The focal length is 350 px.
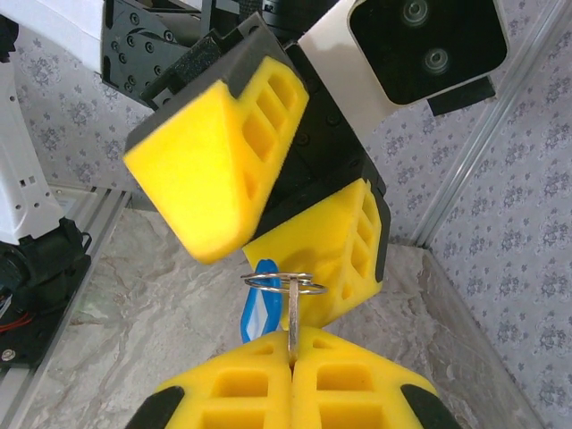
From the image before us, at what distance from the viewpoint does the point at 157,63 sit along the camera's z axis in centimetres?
20.9

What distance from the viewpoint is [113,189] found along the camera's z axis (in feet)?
2.49

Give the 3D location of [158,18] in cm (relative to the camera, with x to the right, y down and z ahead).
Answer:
(-7.5, -11.5, 20.3)

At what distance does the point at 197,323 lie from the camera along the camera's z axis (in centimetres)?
54.2

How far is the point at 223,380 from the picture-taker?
70 millimetres

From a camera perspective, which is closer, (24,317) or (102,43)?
(102,43)

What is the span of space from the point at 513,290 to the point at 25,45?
0.97 meters

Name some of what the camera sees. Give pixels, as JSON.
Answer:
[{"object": "keyring", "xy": [284, 283]}]

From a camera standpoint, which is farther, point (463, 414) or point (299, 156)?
point (463, 414)

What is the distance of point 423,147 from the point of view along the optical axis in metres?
0.78

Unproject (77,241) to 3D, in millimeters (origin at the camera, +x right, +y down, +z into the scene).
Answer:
(-279, 36, 460)

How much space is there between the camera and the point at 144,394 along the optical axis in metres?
0.44

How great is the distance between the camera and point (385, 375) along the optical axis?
66 millimetres

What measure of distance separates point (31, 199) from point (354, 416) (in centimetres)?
45.2

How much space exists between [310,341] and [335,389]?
13 mm

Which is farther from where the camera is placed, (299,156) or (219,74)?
(299,156)

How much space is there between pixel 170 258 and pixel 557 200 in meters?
0.69

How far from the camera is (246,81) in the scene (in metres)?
0.09
